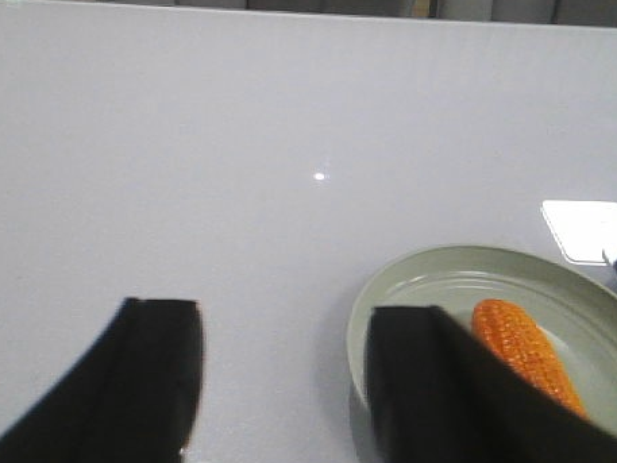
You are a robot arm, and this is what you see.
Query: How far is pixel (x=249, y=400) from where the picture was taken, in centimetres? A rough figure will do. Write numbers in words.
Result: Thirty-nine centimetres.
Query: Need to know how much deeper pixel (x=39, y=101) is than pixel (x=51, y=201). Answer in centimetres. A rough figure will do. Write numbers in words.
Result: Eleven centimetres.
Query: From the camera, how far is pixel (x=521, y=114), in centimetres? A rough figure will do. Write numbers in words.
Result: Sixty-eight centimetres.
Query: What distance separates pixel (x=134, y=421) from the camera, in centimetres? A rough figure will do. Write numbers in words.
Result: Eight centimetres.
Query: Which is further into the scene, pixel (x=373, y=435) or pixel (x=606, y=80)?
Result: Pixel (x=606, y=80).
